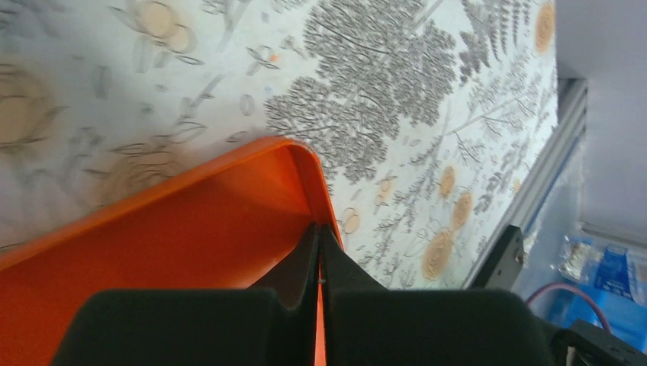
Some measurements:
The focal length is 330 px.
is the camera less than 200 mm away from pixel column 26, row 81 yes
Find the depth of pixel column 566, row 119. Maybe 380 mm.
How far from pixel column 90, row 129 is pixel column 26, row 81? My estimate is 17 mm.
Tell me the distance from the camera to pixel column 434, row 205. Maybe 229 mm.
How far away from the viewer does pixel column 344, row 23 sit? I'd say 143 mm.
How far does pixel column 117, row 36 lie from the point of view of this shot? It's 92 mm away.
